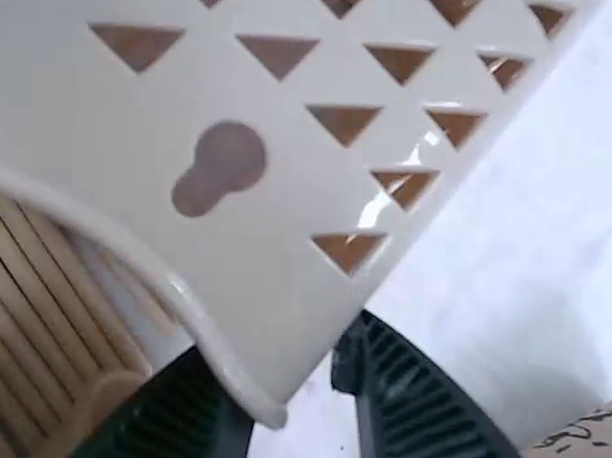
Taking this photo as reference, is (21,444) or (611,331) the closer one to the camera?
(21,444)

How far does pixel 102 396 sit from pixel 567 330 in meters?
0.156

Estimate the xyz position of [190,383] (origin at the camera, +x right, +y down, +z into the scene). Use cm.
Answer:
(-2.0, 2.7, 10.4)

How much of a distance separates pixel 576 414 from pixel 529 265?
2.16 inches

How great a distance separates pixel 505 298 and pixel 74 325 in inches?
5.50

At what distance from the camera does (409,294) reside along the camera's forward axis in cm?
19.7

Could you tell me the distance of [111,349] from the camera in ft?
0.562

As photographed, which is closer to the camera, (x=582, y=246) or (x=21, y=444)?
(x=21, y=444)

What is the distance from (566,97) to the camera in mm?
210

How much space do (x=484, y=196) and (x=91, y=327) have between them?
13.4 cm

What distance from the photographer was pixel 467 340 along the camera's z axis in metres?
0.200

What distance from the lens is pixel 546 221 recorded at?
0.207 metres

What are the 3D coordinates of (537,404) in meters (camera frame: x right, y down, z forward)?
(0.081, 0.061, 0.203)

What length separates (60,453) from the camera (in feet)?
0.538

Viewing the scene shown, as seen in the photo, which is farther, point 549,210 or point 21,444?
point 549,210

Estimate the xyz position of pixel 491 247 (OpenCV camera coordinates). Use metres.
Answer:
(0.064, 0.007, 0.203)

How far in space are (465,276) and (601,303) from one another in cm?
5.3

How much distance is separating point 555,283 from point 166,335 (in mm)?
134

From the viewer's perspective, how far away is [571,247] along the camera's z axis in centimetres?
20.9

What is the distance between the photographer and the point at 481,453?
0.086 meters

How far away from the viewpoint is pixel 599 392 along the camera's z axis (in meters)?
0.208
